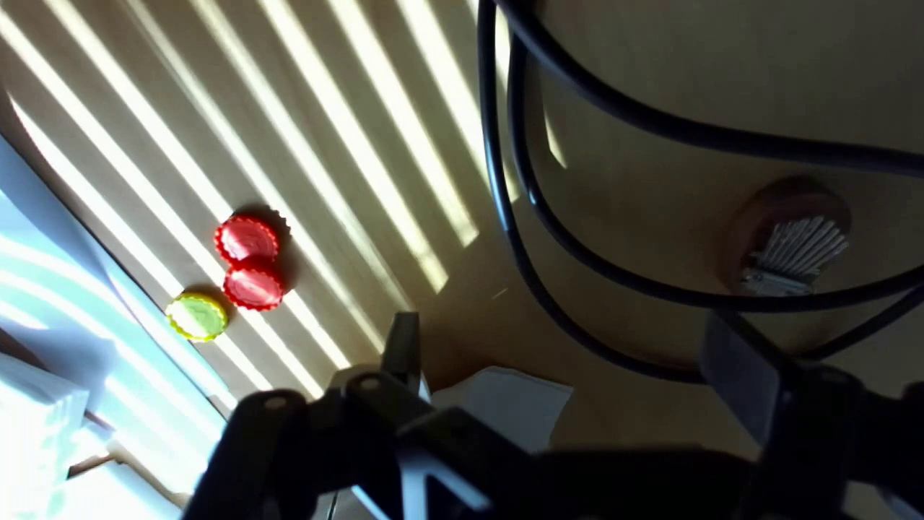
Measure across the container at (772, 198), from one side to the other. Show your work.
Real size ≈ 5.1 cm
Opposite edges: (741, 208), (819, 273)
Size in pixels = sqrt((819 - 741)^2 + (273 - 208)^2) = 102 px
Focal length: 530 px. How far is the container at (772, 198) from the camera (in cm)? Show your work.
Distance = focal length * real size / size in pixels = 530 * 5.1 / 102 = 26.5 cm
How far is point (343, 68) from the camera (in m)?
0.24
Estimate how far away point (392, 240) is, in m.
0.28
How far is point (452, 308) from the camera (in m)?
0.30
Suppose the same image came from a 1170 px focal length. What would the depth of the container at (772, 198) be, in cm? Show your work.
Distance = focal length * real size / size in pixels = 1170 * 5.1 / 102 = 58.5 cm
